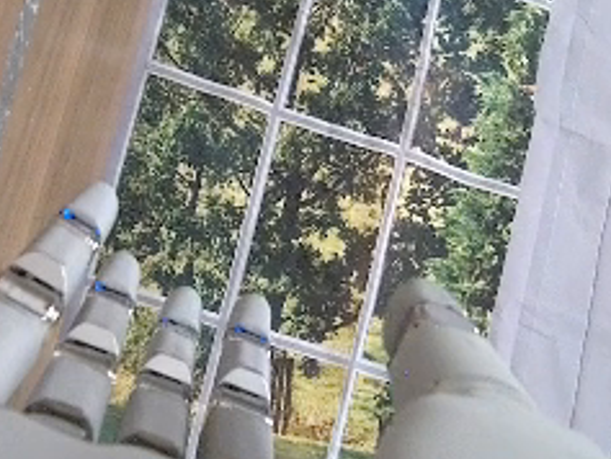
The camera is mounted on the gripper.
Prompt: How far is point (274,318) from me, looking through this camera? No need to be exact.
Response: The range from the camera to point (274,318) is 54 centimetres.

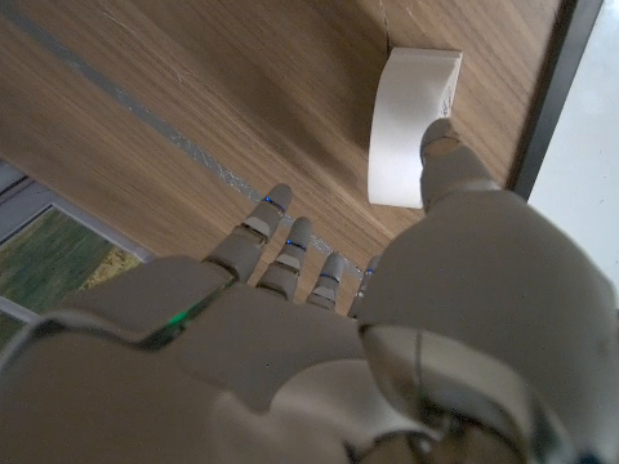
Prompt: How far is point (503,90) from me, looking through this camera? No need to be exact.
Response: The range from the camera to point (503,90) is 19 centimetres.

